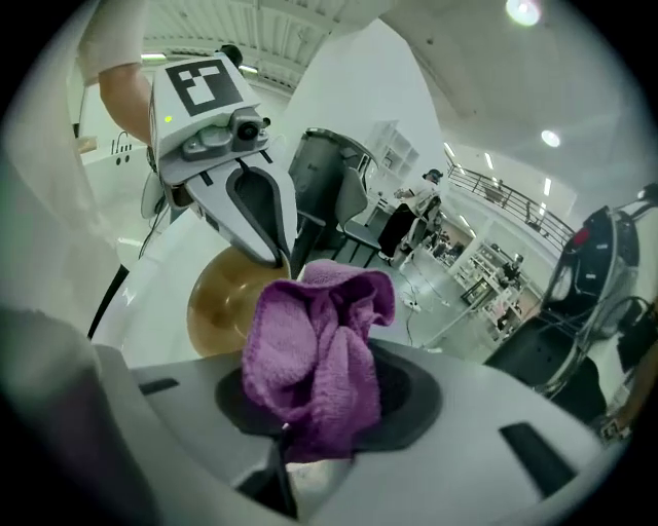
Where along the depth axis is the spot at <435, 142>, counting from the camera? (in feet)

7.1

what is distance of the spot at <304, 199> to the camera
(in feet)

4.0

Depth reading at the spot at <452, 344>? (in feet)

4.1

